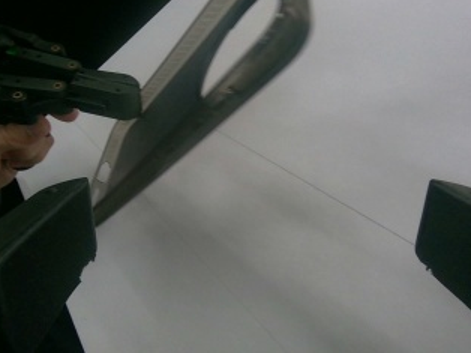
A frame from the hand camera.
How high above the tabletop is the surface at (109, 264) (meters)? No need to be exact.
Its height is 0.00 m.
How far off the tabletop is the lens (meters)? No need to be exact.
It's 0.20 m up.
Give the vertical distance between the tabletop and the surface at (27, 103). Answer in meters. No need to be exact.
It's 0.14 m up.
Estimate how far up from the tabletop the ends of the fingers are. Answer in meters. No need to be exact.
I'd estimate 0.11 m.
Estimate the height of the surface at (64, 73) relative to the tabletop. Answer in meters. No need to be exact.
Its height is 0.13 m.
